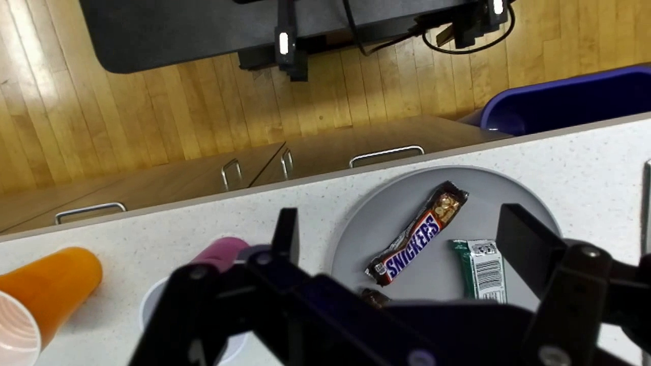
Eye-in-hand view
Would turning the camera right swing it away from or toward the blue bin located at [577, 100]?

toward

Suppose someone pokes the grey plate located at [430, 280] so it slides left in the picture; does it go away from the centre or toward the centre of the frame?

toward the centre

